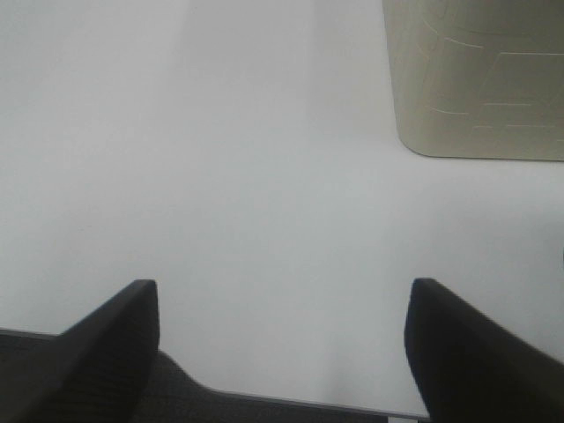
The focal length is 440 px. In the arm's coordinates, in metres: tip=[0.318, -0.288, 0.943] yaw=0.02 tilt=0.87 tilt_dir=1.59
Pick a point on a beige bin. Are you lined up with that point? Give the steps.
Beige bin: at (476, 88)
Going straight down, the gripper lands at: (273, 388)
Offset right in the image ≈ 0.150 m
Offset up in the image ≈ 0.199 m
Image right, in the arm's axes = (cos(yaw), sin(yaw)) = (cos(0.02), sin(0.02)) = (1.000, 0.020)
Image up, in the arm's axes = (-sin(yaw), cos(yaw)) = (-0.020, 1.000)
Move = offset right * image right + offset up * image up = 0.150 * (1.000, 0.020) + 0.199 * (-0.020, 1.000) = (0.146, 0.202) m
Target = tip + move = (0.318, -0.288) + (0.146, 0.202) = (0.464, -0.086) m
Distance to move = sqrt(0.146^2 + 0.202^2) = 0.249 m
Lined up (within 0.02 m)? 0.249 >= 0.02, so no
